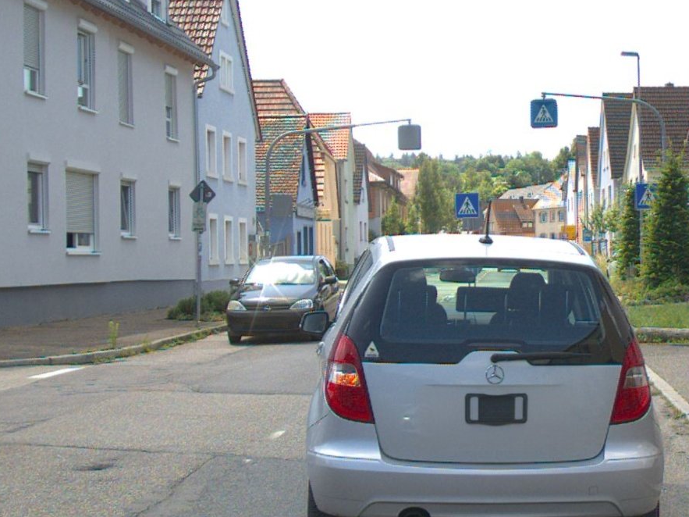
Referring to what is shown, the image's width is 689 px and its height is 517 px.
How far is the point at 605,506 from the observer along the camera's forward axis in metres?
5.69

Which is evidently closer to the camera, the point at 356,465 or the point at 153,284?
the point at 356,465

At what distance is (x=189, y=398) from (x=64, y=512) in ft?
19.0

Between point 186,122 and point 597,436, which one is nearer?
point 597,436

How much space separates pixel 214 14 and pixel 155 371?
23699mm

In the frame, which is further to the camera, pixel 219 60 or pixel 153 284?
pixel 219 60

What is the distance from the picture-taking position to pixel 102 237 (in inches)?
1146

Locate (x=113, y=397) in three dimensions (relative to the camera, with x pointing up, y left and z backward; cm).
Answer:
(-141, 244, -1388)

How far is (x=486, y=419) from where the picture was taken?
5.71 m

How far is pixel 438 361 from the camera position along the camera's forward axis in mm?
5800

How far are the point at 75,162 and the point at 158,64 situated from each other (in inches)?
255

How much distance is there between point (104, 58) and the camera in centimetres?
2941

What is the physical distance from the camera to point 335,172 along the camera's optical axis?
2566 inches

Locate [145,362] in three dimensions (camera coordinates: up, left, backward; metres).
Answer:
(-1.40, 2.77, -18.24)

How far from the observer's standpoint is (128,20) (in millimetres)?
29117

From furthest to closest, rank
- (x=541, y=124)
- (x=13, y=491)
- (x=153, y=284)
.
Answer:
1. (x=541, y=124)
2. (x=153, y=284)
3. (x=13, y=491)

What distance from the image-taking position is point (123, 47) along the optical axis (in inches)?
1211

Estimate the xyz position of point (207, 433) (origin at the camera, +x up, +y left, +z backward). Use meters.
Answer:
(-1.40, 1.14, -10.86)

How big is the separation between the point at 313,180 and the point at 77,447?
4570 centimetres

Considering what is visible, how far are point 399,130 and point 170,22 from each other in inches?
485

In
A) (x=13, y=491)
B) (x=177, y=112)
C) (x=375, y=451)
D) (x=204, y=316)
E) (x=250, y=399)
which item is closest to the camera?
(x=375, y=451)

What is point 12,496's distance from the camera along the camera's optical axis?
8.13 m

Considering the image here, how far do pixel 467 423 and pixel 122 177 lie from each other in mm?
25446
